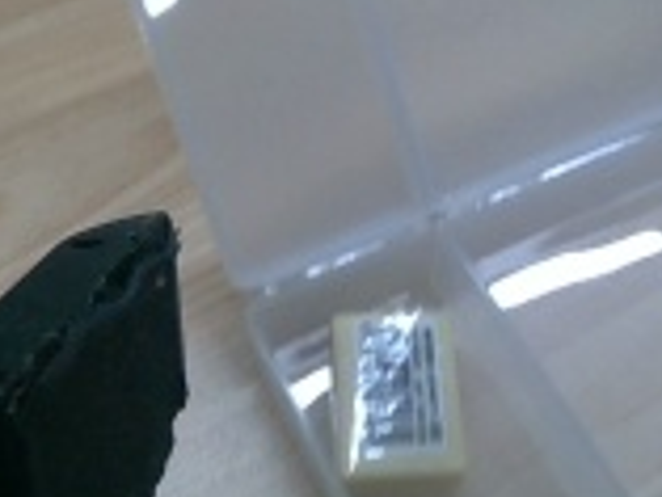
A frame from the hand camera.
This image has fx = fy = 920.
Query: Estimate how far from the lens the surface at (14, 82) is.
Result: about 225 mm
Query: Estimate the distance from the camera to the eraser at (402, 398).
Result: about 172 mm
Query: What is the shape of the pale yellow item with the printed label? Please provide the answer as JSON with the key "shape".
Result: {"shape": "rectangular"}
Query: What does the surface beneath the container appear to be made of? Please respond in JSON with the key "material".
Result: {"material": "wood"}
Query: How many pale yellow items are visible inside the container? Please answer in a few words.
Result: Only one item.
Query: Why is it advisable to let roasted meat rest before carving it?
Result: Resting allows the meat to retain more of its juices when it is carved.
